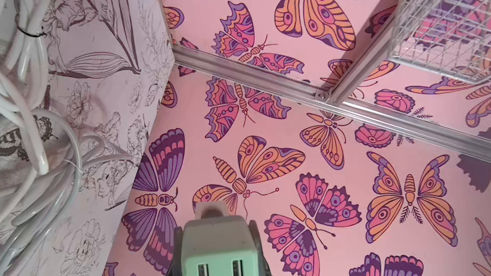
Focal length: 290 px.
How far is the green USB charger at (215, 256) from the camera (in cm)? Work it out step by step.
True size ≈ 3.9 cm
Opposite edges: (181, 260), (257, 252)
Apparent size = sqrt((257 - 181)^2 + (260 - 252)^2) = 76 px
Depth = focal length * true size / apparent size = 290 * 3.9 / 76 = 14.9 cm
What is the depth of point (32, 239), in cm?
35.0
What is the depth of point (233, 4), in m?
0.53
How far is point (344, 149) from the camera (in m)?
0.70
